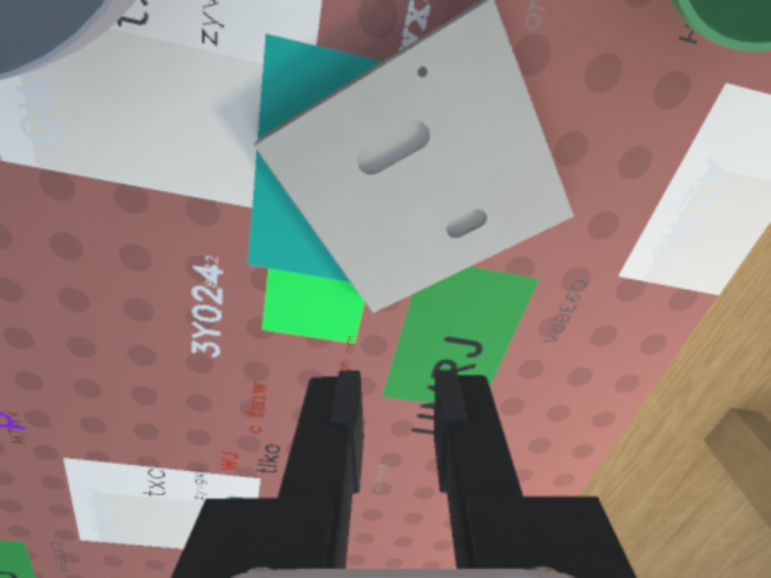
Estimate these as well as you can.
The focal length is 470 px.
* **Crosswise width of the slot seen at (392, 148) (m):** 0.014 m
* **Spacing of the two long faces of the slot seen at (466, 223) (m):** 0.011 m
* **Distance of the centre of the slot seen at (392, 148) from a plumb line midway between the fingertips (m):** 0.025 m
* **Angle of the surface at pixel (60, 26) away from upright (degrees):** 34°
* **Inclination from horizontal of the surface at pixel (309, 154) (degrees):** 0°
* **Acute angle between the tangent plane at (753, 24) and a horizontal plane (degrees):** 65°
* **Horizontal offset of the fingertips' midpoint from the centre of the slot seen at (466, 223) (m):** 0.048 m
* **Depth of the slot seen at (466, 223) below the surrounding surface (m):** 0.004 m
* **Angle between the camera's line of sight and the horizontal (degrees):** 58°
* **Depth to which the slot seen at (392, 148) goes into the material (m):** 0.003 m
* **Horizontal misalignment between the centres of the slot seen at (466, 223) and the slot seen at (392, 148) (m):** 0.057 m
